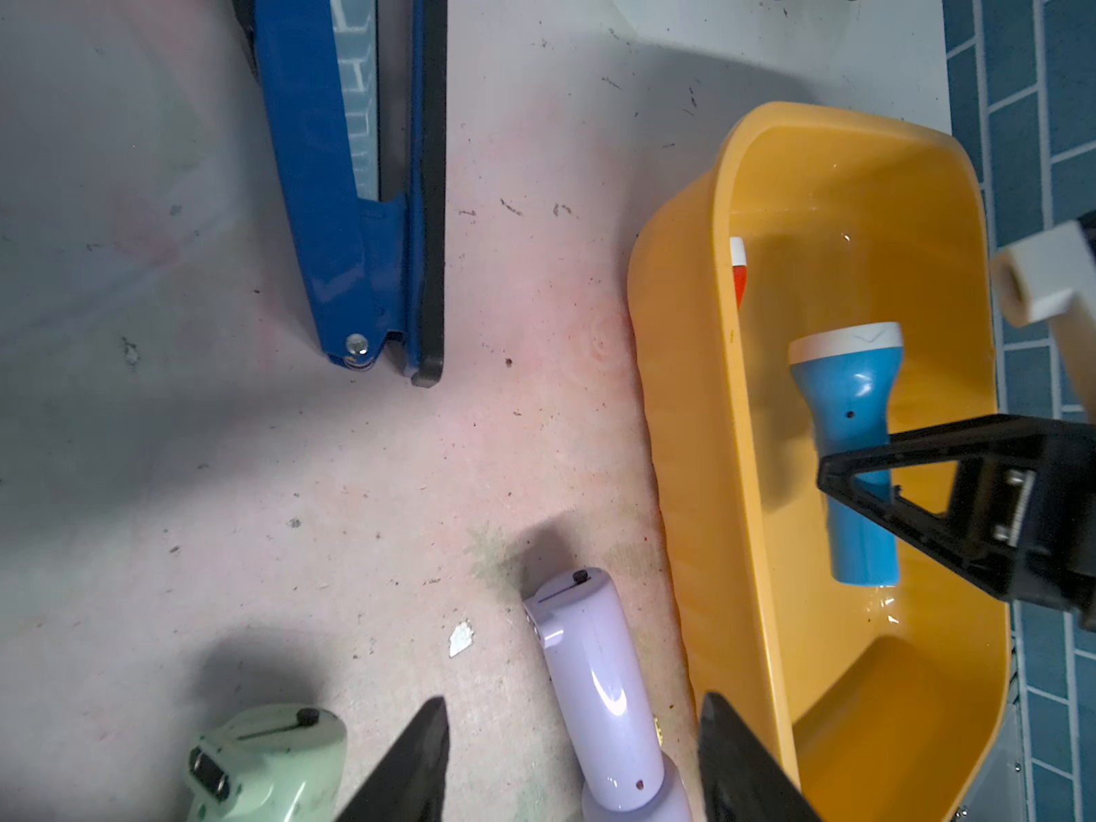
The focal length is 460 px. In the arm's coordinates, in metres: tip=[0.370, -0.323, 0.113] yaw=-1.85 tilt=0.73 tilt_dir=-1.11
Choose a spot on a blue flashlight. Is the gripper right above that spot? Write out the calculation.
Blue flashlight: at (842, 364)
Going straight down, the gripper lands at: (433, 583)
Gap right in the picture ~ 0.171 m
Gap up in the picture ~ 0.083 m
Picture right, in the arm's axes = (cos(yaw), sin(yaw)) = (cos(-1.85), sin(-1.85)) = (-0.276, -0.961)
Picture up, in the arm's axes = (-sin(yaw), cos(yaw)) = (0.961, -0.276)
Move = gap right * picture right + gap up * picture up = 0.171 * (-0.276, -0.961) + 0.083 * (0.961, -0.276) = (0.033, -0.187) m
Goal = tip + move = (0.370, -0.323) + (0.033, -0.187) = (0.403, -0.510) m
Length of the move = sqrt(0.033**2 + (-0.187)**2) = 0.190 m
Lined up (within 0.02 m)? 0.190 >= 0.02, so no
